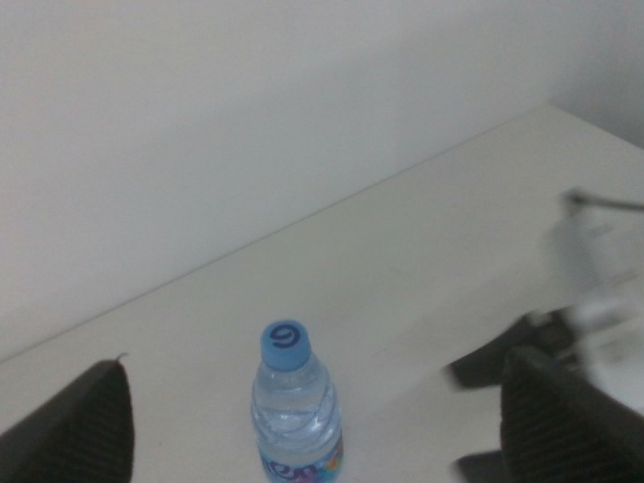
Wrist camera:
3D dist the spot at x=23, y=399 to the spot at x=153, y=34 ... 35.7 centimetres
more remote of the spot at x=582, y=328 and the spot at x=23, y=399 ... the spot at x=23, y=399
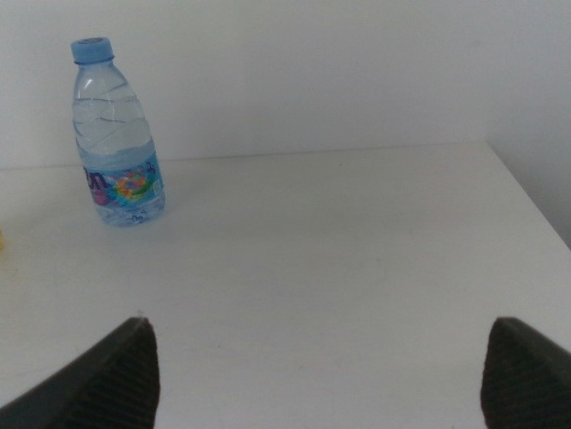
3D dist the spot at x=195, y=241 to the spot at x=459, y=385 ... 26.0 centimetres
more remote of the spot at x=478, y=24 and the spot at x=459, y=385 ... the spot at x=478, y=24
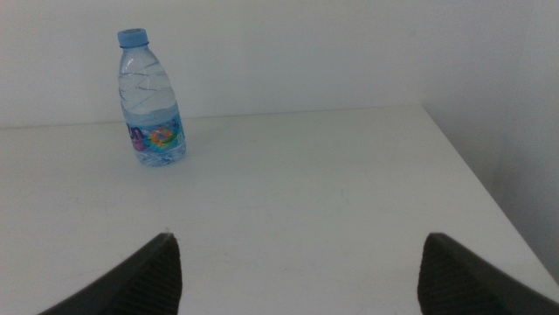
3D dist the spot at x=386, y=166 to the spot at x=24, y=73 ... 55.4 centimetres
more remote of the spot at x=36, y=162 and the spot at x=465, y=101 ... the spot at x=465, y=101
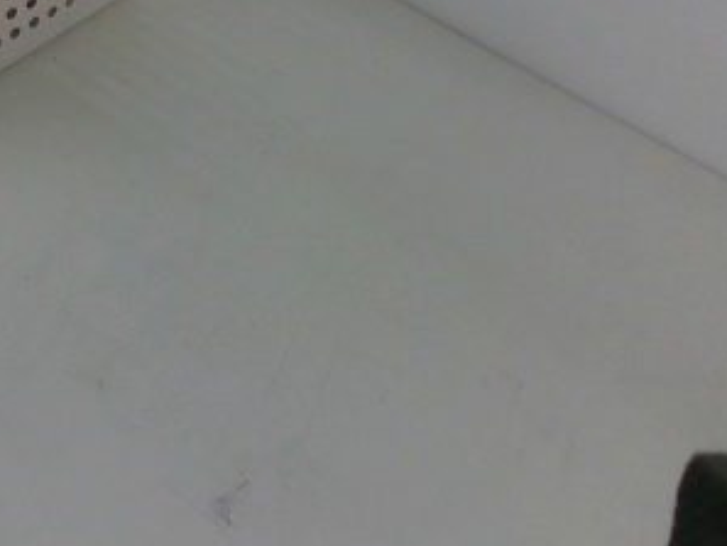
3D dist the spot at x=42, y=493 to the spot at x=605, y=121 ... 42.4 centimetres
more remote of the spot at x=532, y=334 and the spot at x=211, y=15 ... the spot at x=211, y=15
